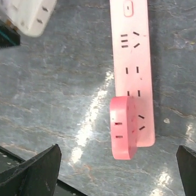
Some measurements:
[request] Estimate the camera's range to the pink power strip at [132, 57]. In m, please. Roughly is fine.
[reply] 0.25
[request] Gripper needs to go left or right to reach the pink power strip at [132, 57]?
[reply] right
